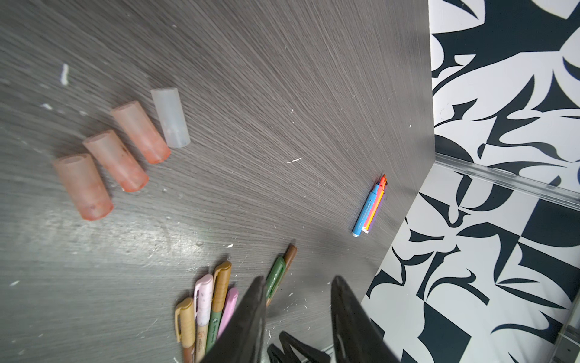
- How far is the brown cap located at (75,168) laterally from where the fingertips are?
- 12 cm left.
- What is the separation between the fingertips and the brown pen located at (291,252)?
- 21 cm.
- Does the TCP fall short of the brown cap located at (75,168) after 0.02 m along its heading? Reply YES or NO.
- YES.
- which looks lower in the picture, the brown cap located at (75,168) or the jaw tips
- The jaw tips.
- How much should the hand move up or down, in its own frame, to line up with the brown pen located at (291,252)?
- 14 cm down.
